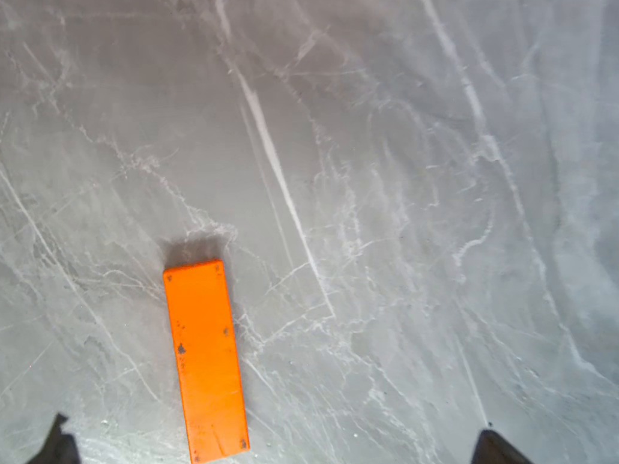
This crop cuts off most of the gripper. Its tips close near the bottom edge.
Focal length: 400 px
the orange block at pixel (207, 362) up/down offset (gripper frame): Down 5.5 centimetres.
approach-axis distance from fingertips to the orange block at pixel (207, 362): 8.4 centimetres.
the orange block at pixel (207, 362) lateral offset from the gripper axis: Left 3.6 centimetres.
